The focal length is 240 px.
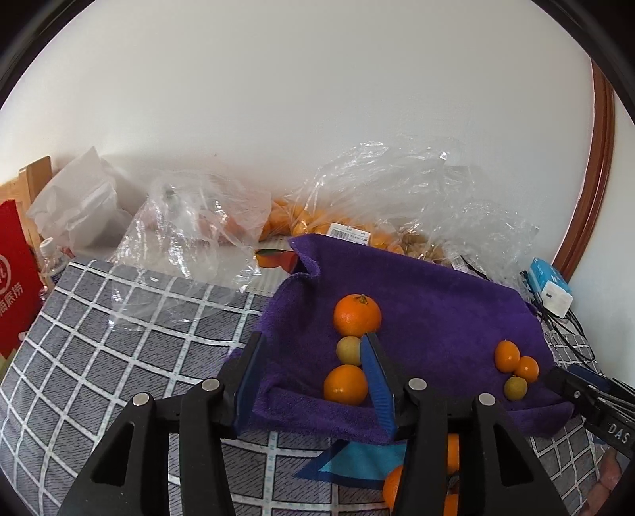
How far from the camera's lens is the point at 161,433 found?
0.06m

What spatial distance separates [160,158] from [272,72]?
26.4cm

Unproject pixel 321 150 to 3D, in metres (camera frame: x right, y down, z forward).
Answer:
(0.013, -0.203, 0.360)

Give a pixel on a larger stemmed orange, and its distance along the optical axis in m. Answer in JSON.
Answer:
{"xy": [356, 316], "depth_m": 0.196}

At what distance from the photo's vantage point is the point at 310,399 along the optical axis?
12.8 centimetres

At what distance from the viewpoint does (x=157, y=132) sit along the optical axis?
1.103 feet

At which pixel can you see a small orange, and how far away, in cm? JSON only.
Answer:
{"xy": [344, 384], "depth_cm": 14.7}

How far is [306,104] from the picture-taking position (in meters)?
0.32

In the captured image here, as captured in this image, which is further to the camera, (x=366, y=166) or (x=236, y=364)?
(x=366, y=166)

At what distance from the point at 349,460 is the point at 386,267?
215 millimetres

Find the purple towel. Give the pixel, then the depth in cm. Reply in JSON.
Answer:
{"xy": [436, 309], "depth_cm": 26.4}

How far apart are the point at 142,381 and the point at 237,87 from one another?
0.42 m

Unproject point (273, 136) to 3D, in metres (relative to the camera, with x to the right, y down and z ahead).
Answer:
(-0.066, -0.228, 0.350)

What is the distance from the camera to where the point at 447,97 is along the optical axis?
11.26 inches

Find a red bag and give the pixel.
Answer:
(15, 274)

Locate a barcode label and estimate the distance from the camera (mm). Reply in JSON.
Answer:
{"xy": [349, 230], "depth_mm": 328}

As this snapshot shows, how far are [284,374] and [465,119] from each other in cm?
46.9

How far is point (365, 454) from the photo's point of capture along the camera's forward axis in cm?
13.2

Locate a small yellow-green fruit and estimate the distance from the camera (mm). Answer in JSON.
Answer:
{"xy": [349, 349], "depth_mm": 181}

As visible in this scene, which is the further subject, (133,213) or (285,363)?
(133,213)

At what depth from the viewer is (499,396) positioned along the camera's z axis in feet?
0.55

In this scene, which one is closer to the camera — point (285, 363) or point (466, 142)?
point (285, 363)

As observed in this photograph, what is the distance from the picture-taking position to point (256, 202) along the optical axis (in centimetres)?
30.2
